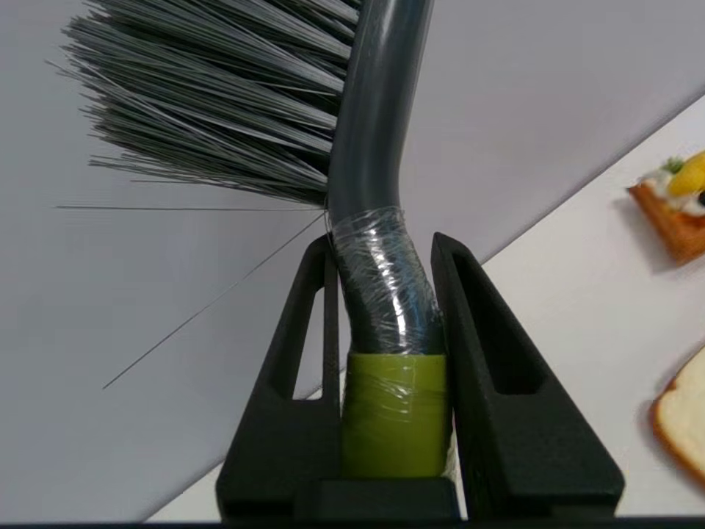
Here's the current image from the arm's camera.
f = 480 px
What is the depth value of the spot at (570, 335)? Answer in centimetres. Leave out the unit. 38.9
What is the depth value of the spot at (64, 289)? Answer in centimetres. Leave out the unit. 33.4
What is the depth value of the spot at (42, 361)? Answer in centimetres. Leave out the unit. 35.3
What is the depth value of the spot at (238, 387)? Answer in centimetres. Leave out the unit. 43.4
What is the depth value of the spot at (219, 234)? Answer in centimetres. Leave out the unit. 35.4
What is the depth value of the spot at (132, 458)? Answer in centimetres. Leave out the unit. 42.8
